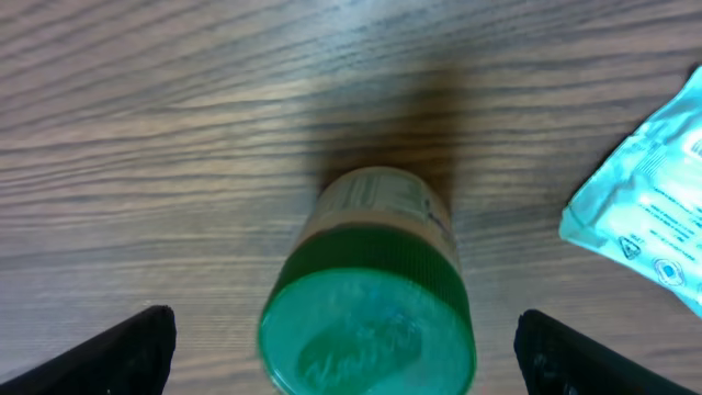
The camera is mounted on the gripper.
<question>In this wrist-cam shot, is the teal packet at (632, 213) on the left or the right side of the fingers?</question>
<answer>Right</answer>
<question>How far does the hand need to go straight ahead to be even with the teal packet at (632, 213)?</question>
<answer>6.4 centimetres</answer>
